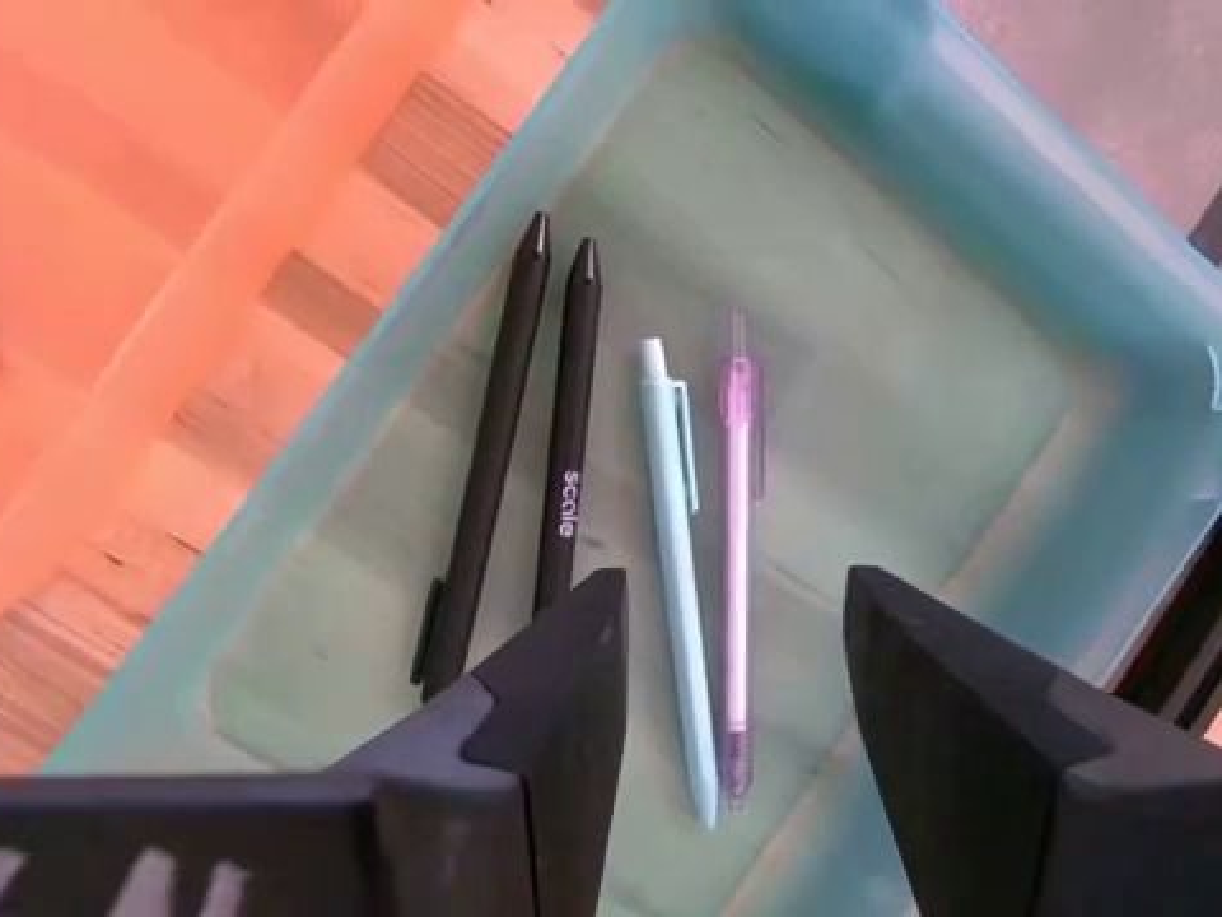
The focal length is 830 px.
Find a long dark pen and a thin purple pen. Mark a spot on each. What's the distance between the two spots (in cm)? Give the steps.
Long dark pen: pixel (454, 594), depth ~ 22.7 cm
Thin purple pen: pixel (742, 373), depth ~ 23.9 cm
Difference across the image ~ 10.2 cm
Depth difference = 23.9 - 22.7 = 1.2 cm
Straight-line distance = sqrt(difference across the image**2 + depth difference**2) = sqrt(10.2**2 + 1.2**2) = 10.3 cm
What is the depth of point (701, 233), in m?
0.239
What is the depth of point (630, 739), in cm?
24.9
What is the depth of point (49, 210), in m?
0.206
